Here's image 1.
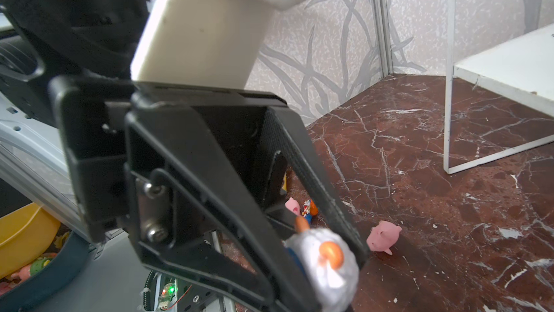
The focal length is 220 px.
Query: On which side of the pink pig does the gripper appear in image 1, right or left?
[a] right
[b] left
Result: [b] left
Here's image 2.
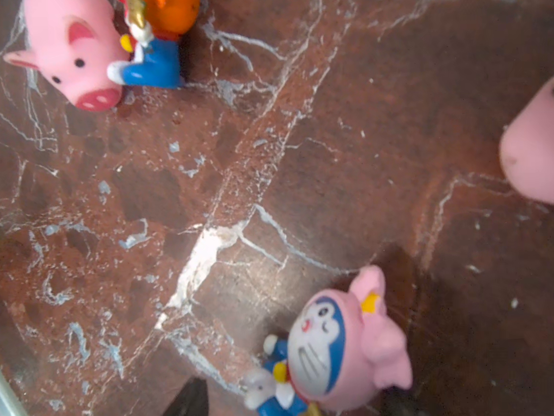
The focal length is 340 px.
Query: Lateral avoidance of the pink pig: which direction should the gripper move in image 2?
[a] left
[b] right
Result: [b] right
